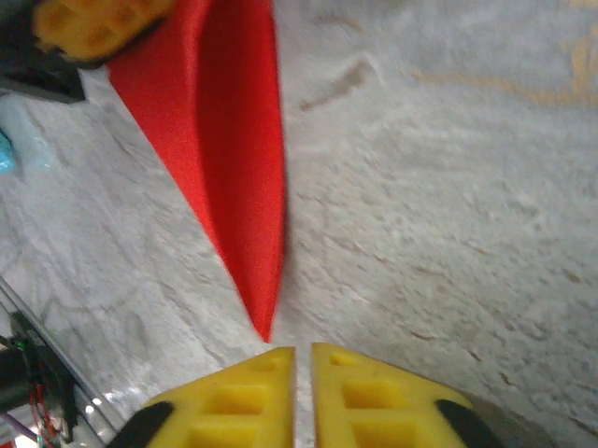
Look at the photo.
Operator: The spot at pixel x=200, y=183 further away than the spot at pixel x=434, y=220? Write 1 for yes and 0 for no.
Robot: 1
Operator: How far away does the spot at pixel x=220, y=107 sit from the point where this was shot (centimetres)?
Robot: 12
Operator: Which of these is closer to the viewer: the spot at pixel x=90, y=32 or the spot at pixel x=421, y=88?
Robot: spot at pixel x=421, y=88
